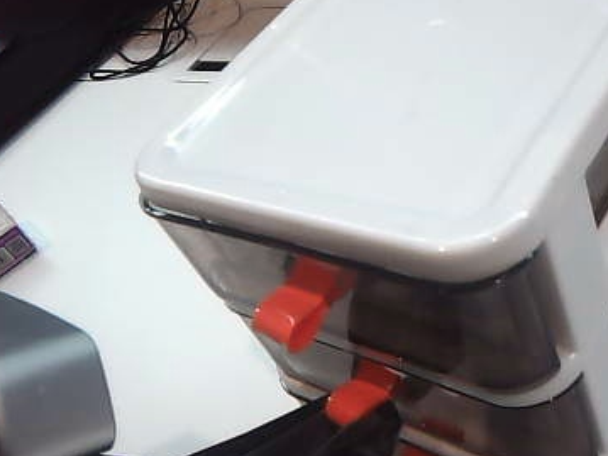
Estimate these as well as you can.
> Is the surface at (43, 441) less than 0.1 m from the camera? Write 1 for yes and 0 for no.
0
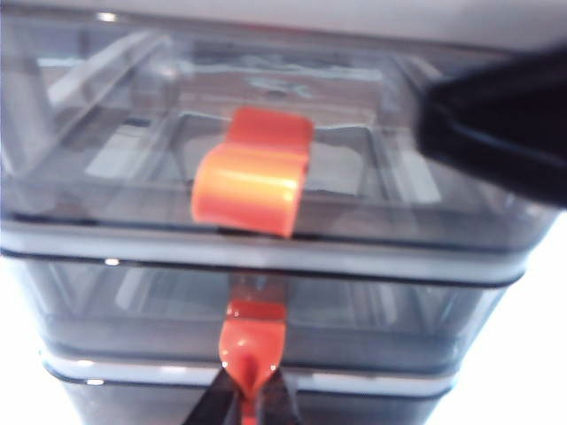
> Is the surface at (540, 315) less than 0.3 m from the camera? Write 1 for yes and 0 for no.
1
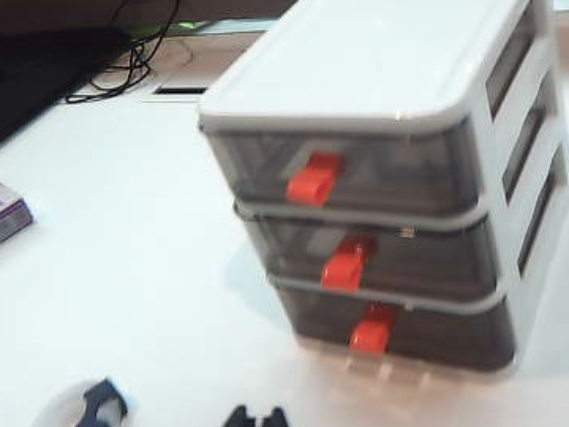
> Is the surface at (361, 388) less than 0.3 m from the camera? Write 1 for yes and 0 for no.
0
